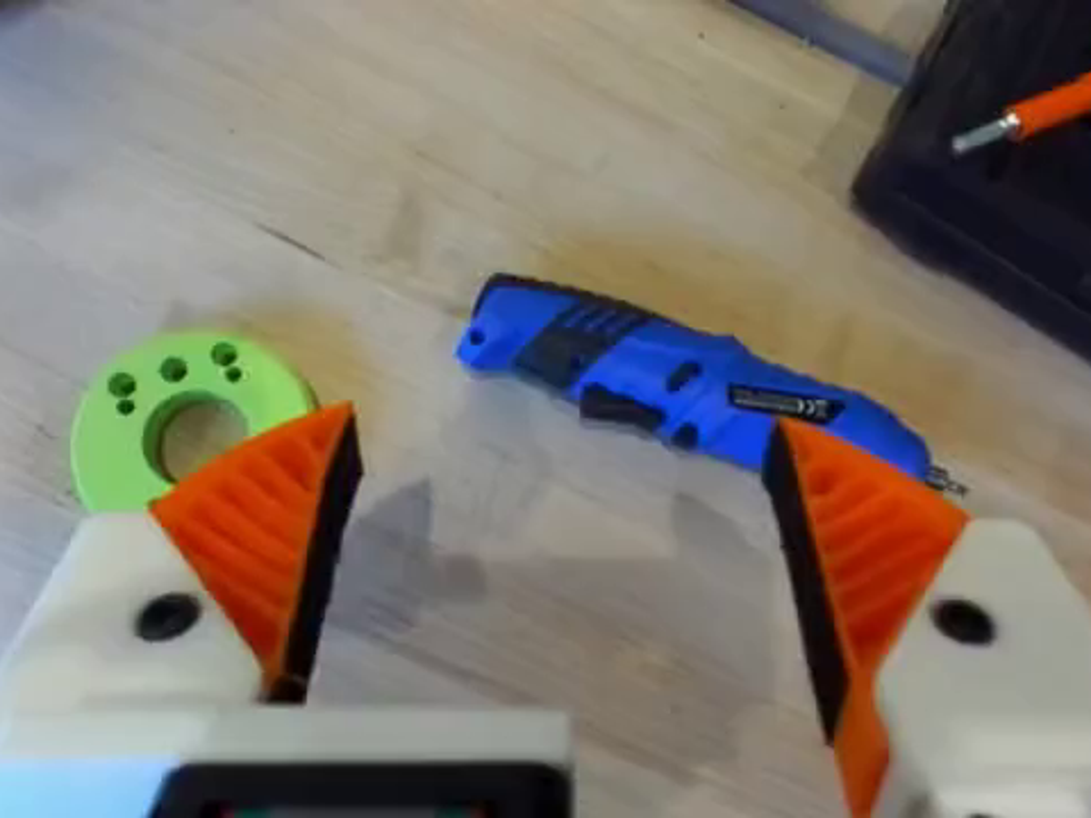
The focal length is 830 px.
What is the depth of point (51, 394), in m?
0.331
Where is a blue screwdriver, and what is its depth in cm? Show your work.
Location: (692, 391)
Edge pixels: (471, 316), (934, 467)
Apparent size = sqrt((934 - 471)^2 + (467 - 316)^2) = 487 px
Physical size ≈ 19.2 cm
Distance from the camera = focal length * physical size / apparent size = 830 * 19.2 / 487 = 32.7 cm
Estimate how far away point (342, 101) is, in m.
0.383
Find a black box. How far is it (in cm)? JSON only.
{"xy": [1089, 205], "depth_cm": 36.7}
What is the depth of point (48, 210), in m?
0.348
